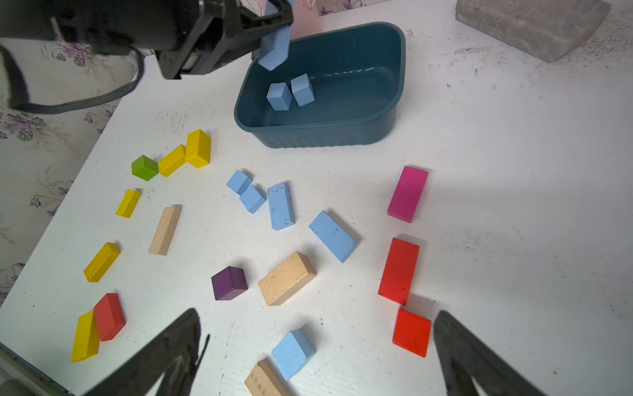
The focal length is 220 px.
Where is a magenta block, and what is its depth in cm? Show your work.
Location: (406, 193)
Edges: (398, 218), (417, 169)
Size in the image = sqrt((417 - 398)**2 + (218 - 169)**2) = 53 px
True size ~ 6.3 cm
Depth = focal length * true size / size in the image = 220 * 6.3 / 53 = 26.2 cm
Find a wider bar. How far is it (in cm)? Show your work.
Location: (332, 236)
Edges: (315, 218), (350, 253)
Size in the image = sqrt((350 - 315)**2 + (253 - 218)**2) = 49 px
True size ~ 6.1 cm
Depth = focal length * true size / size in the image = 220 * 6.1 / 49 = 27.4 cm
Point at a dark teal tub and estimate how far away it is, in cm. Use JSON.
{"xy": [325, 134], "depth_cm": 30.1}
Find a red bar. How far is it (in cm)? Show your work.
Location: (399, 271)
Edges: (385, 267), (413, 275)
Size in the image = sqrt((413 - 385)**2 + (275 - 267)**2) = 29 px
True size ~ 2.9 cm
Depth = focal length * true size / size in the image = 220 * 2.9 / 29 = 22.0 cm
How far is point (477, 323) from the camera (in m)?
0.21
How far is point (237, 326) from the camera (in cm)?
28.6
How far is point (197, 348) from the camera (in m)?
0.10
